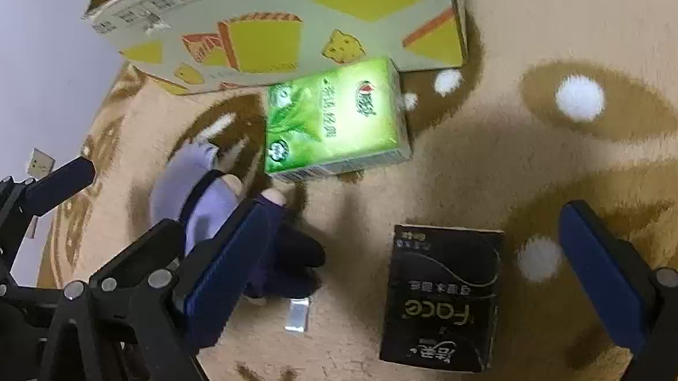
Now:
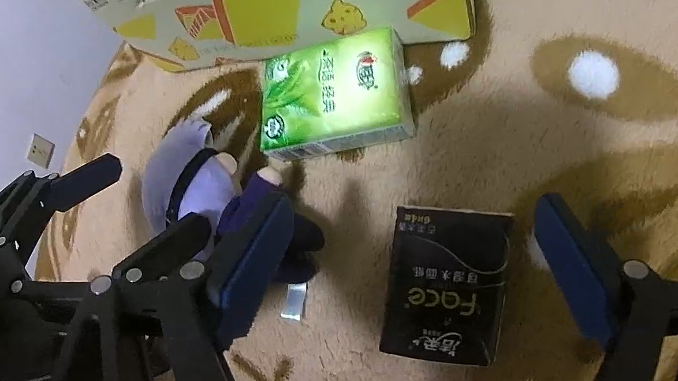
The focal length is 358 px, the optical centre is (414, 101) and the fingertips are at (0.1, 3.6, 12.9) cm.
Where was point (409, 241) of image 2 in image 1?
[406, 257]
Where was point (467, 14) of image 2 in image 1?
[459, 43]
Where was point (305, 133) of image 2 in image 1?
[308, 157]
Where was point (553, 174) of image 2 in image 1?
[541, 193]
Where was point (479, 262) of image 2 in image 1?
[471, 276]
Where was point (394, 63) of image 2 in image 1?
[391, 91]
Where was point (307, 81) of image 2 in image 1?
[309, 108]
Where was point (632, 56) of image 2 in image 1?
[617, 79]
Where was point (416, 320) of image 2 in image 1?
[413, 330]
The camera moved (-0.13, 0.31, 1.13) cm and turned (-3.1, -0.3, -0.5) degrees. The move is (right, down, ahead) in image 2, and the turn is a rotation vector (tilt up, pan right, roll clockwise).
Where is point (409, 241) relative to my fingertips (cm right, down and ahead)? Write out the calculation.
Same point in image 1: (406, 257)
Lens distortion: small
With the camera's turn undone = (406, 257) rotated by (3.1, 0.3, 0.5) degrees = (407, 234)
Parallax in y = 234 - 241 = -7 px, too small to triangulate
Estimated depth ≈ 13.2 cm
Right of the camera ≈ -0.2 cm
Down from the camera ≈ 5.5 cm
From the fingertips = (right, down, depth) - fingertips = (-0.2, 5.5, 13.2) - (0.1, 3.6, 12.9) = (-0.3, 1.9, 0.3) cm
Is that point where the fingertips would close? no
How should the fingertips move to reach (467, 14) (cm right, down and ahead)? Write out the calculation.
Same point in image 1: (459, 43)
Lens distortion: small
With the camera's turn undone = (459, 43) rotated by (3.1, 0.3, 0.5) degrees = (462, 23)
Parallax in y = 23 - 14 = 9 px, too small to triangulate
Estimated depth ≈ 17.0 cm
Right of the camera ≈ 2.6 cm
Down from the camera ≈ -4.3 cm
From the fingertips = (right, down, depth) - fingertips = (2.6, -4.3, 17.0) - (0.1, 3.6, 12.9) = (2.5, -7.9, 4.1) cm
Is that point where the fingertips would close? no
